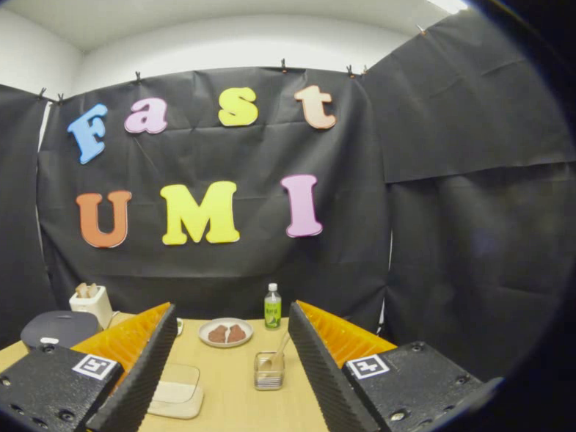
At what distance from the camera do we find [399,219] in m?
1.147

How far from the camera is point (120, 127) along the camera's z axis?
0.899m

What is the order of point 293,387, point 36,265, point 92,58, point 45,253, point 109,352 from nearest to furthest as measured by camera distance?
point 109,352, point 293,387, point 36,265, point 45,253, point 92,58

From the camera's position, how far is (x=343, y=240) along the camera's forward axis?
116.0cm

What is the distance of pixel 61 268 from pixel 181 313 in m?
0.725

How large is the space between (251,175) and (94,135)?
888 mm

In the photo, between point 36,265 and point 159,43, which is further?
point 159,43

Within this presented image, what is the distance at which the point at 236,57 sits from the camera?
109.8 centimetres

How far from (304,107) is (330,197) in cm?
55.7

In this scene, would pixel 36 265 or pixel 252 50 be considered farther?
pixel 252 50

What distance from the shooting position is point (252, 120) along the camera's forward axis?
1089mm

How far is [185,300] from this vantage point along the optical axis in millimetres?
974

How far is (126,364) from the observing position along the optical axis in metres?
0.061

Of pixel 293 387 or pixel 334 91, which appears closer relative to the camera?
pixel 293 387

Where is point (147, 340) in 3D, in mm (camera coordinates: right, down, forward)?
(-64, 72, 85)

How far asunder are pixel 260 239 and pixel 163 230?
457 millimetres

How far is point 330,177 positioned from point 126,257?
42.62 inches

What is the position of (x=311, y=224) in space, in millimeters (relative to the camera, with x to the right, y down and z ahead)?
(114, 43, 1124)

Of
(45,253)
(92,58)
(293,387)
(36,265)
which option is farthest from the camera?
(92,58)

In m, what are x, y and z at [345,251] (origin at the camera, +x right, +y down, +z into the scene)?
(0.301, 0.201, 1.160)

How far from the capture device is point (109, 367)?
1.90 inches

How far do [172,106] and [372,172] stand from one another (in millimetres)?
1116

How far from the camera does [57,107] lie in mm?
735
